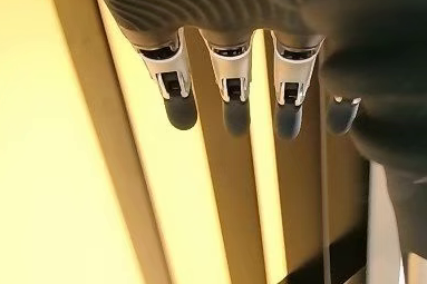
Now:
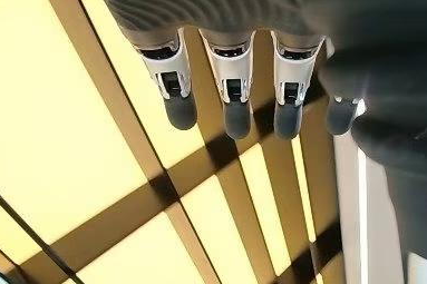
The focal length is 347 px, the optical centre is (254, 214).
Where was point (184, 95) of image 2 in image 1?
on the gripper
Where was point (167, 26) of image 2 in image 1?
on the gripper
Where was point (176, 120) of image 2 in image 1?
on the gripper
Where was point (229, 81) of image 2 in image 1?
on the gripper
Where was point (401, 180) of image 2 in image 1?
on the gripper
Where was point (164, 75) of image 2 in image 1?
on the gripper
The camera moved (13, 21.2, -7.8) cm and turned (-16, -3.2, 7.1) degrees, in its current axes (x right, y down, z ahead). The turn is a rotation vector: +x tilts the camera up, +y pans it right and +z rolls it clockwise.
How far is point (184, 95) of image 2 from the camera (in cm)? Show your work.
Same point in image 1: it moves with the camera, so can't triangulate
Depth by eye ≈ 14.4 cm
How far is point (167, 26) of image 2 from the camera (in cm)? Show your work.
Same point in image 1: it moves with the camera, so can't triangulate
Depth by eye ≈ 8.7 cm
